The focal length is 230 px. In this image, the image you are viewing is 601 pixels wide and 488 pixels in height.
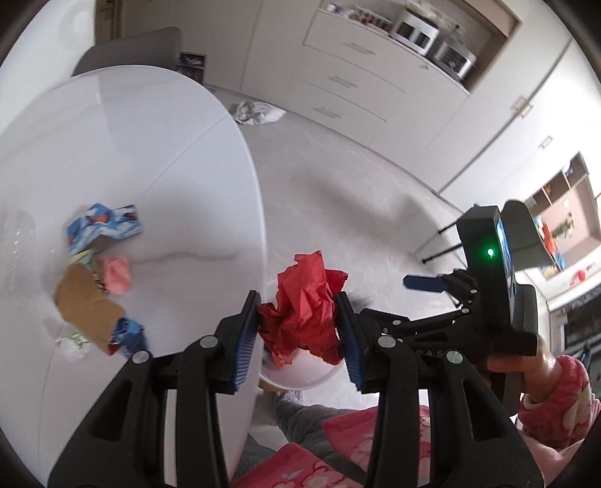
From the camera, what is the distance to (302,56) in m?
1.25

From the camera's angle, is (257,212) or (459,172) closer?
(257,212)

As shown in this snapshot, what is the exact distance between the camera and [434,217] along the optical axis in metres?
1.69

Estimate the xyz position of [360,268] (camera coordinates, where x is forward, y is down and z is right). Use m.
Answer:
(1.226, 0.130, 0.345)

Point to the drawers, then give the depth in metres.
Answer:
[349,86], 1.359 metres

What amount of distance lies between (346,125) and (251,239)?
171.8 centimetres

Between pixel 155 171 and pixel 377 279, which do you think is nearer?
pixel 155 171

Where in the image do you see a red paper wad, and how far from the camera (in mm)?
[304, 312], 101 mm

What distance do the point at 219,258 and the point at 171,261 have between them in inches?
2.22

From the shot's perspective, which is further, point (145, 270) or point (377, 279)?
point (377, 279)

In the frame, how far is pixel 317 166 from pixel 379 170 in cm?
56.1

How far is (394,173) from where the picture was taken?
1.75 m

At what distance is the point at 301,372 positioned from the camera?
20.43 inches

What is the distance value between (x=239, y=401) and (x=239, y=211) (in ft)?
0.74

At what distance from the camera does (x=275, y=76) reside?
1440 millimetres

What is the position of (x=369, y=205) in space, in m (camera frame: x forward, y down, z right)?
(1.469, -0.253, 0.477)

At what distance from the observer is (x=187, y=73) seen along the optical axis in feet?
5.03

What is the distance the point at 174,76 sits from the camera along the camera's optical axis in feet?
1.33

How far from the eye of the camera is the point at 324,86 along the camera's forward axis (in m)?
1.42
